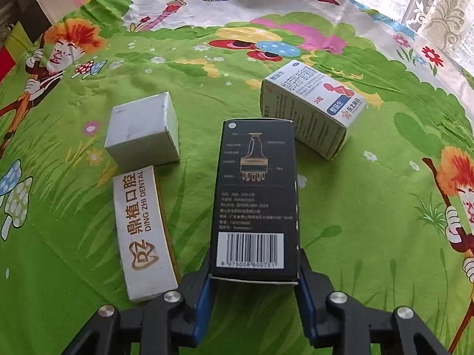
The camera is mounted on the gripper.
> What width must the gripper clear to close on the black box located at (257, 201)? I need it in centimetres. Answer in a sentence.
The physical width of the black box located at (257, 201) comes out to 3.8cm.
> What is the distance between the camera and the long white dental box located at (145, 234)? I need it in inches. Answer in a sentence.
Along the camera's viewing axis, the long white dental box located at (145, 234) is 4.6in out.
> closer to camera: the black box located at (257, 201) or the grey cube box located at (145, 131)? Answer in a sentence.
In the comparison between the black box located at (257, 201) and the grey cube box located at (145, 131), the closer to the camera is the black box.
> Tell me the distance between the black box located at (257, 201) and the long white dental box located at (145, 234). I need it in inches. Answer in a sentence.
Between the black box located at (257, 201) and the long white dental box located at (145, 234), the distance is 2.6in.
